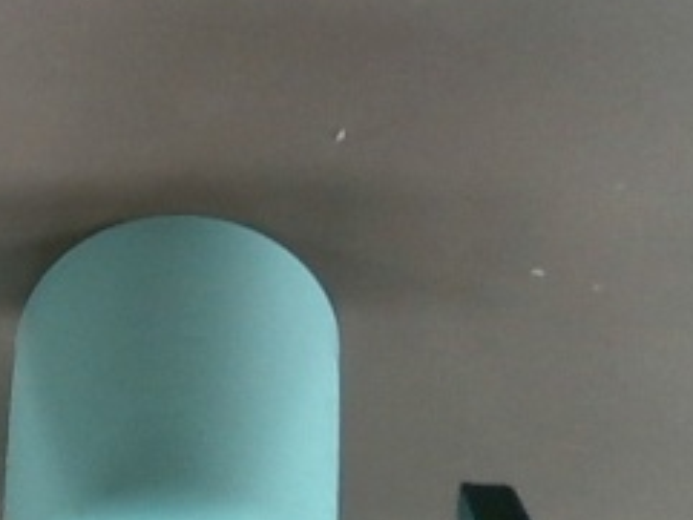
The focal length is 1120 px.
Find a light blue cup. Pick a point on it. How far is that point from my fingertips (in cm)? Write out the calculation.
Where the fingertips would meet: pixel (141, 509), depth ≈ 16.4 cm
Light blue cup: pixel (171, 486), depth ≈ 18.0 cm
Ahead = object depth - fingertip depth = 18.0 - 16.4 = 1.6 cm
Right of the fingertips ≈ 0.4 cm
Down from the fingertips ≈ 0.2 cm
Distance = √(ahead² + right² + down²) = √(1.6² + 0.4² + 0.2²) = 1.7 cm
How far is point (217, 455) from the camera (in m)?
0.188
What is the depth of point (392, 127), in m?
0.238
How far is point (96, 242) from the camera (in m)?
0.244
